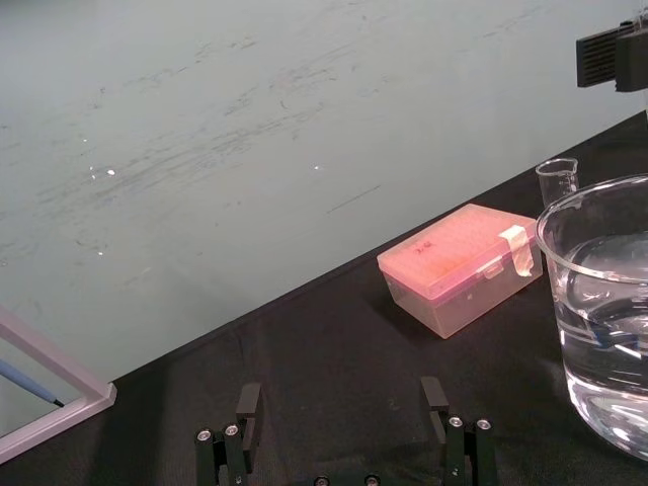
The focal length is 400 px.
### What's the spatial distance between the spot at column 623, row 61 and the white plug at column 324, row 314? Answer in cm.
There isn't a white plug in this view.

### camera to the spot at column 114, row 457 distance pls
Answer in cm.
It's roughly 33.3 cm from the lens.

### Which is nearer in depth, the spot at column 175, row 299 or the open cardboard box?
I can't see the open cardboard box here.

### Hey, which is nearer the camera, the spot at column 338, row 17 or the spot at column 480, row 181?
That would be the spot at column 338, row 17.

### Which one is less deep in the scene, the pink box or the spot at column 236, row 352?
The pink box.

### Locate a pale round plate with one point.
There isn't a pale round plate in this view.

